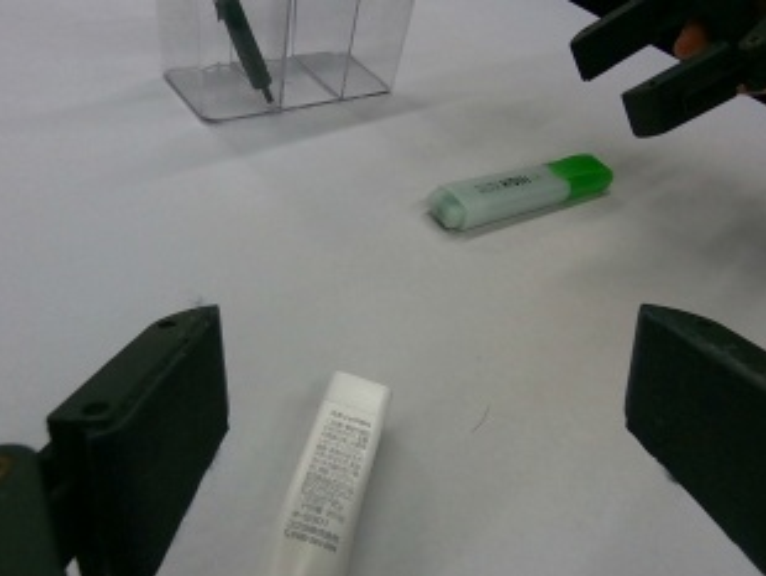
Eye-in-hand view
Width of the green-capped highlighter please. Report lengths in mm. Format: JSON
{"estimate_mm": 22}
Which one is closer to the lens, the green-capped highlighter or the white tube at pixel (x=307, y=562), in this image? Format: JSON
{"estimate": "white tube"}
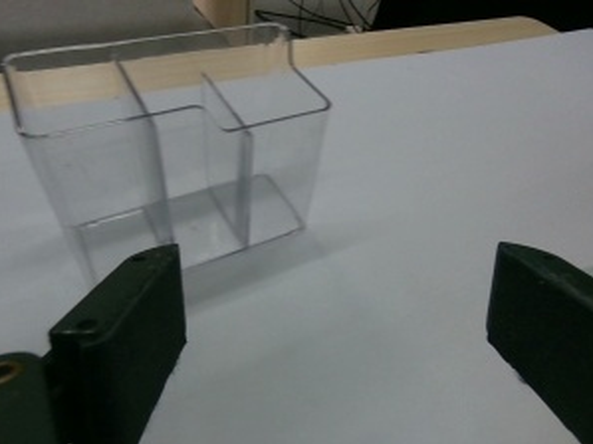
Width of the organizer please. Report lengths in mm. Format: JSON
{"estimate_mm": 128}
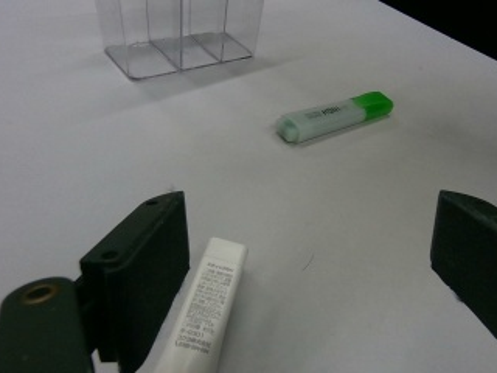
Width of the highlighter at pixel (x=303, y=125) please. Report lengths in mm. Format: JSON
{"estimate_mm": 23}
